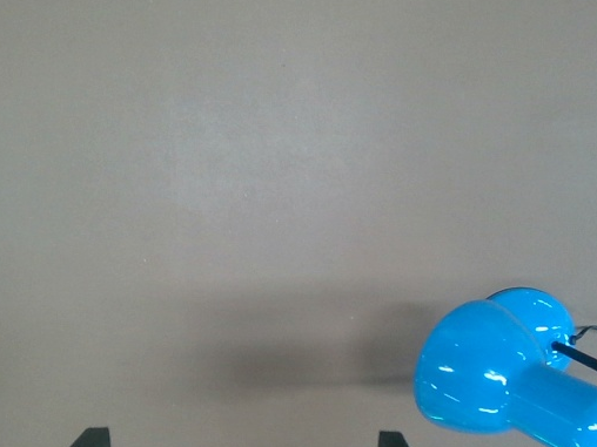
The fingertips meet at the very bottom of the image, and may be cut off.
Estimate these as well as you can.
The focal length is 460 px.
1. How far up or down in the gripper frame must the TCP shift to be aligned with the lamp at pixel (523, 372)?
0.03 meters down
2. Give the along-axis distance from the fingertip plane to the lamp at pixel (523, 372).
about 0.16 meters
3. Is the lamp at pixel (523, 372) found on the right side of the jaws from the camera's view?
yes
